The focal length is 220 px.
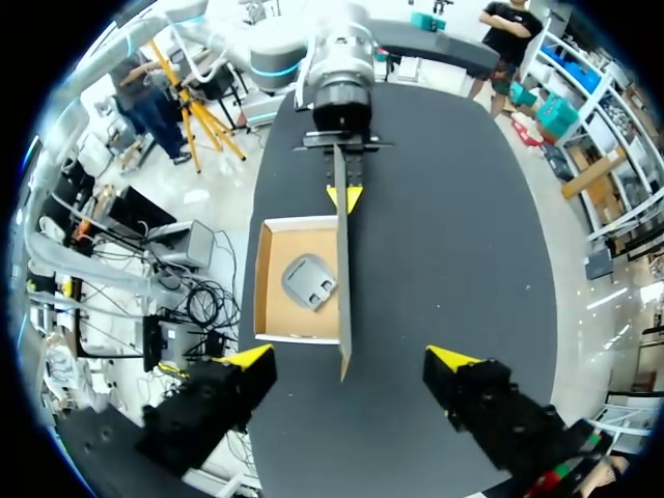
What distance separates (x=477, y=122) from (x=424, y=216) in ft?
1.46

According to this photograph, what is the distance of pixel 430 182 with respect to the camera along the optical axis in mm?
418

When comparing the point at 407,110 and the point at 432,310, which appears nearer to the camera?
the point at 432,310

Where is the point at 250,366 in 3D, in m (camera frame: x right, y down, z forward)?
(-0.040, 0.042, 0.077)

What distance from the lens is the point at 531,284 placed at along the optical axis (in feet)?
1.16

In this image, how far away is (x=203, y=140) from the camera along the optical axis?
155.2 centimetres

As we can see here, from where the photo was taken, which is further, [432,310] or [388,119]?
[388,119]

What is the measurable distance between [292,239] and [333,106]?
0.822ft

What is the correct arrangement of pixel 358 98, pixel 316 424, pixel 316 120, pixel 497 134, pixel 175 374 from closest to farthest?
1. pixel 358 98
2. pixel 316 120
3. pixel 316 424
4. pixel 497 134
5. pixel 175 374

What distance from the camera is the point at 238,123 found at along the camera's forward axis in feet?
4.86

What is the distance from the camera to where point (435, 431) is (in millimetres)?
293

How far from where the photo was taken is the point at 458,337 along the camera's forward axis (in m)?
0.34

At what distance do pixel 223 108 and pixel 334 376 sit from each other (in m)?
2.01

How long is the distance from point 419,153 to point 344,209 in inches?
12.41

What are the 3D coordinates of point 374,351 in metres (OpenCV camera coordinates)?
(0.045, 0.140, 0.338)

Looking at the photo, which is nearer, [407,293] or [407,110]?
[407,293]

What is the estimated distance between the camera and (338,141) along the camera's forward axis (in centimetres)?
25.2

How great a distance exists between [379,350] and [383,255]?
162 millimetres

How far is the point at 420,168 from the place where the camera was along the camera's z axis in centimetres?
42.8

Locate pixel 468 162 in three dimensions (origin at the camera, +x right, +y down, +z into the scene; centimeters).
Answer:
(30.2, -25.8, 43.5)

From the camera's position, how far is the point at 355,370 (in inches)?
13.02

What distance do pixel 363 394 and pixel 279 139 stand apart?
0.59 m

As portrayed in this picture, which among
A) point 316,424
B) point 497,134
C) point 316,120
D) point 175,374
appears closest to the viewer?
point 316,120
